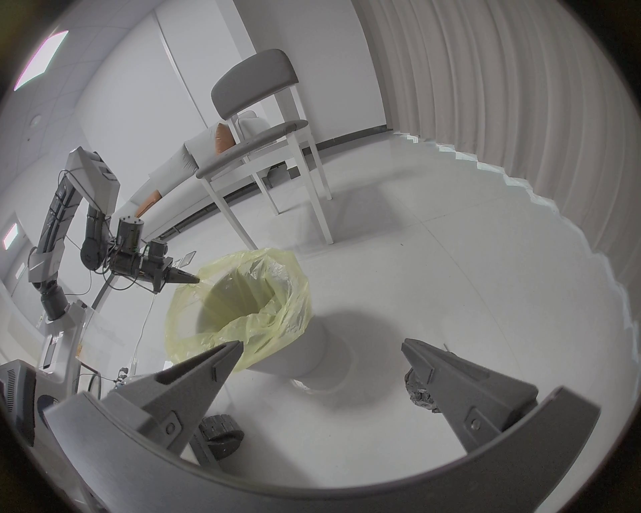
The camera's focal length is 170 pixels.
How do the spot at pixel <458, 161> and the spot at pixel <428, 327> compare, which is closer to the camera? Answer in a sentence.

Comparing the spot at pixel <458, 161> with the spot at pixel <428, 327>, the nearer to the camera is the spot at pixel <428, 327>.

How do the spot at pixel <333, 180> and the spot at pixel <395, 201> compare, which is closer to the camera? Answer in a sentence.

Comparing the spot at pixel <333, 180> with the spot at pixel <395, 201>, the nearer to the camera is the spot at pixel <395, 201>.

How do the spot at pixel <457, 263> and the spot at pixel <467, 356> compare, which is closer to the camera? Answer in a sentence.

Comparing the spot at pixel <457, 263> with the spot at pixel <467, 356>, the nearer to the camera is the spot at pixel <467, 356>.

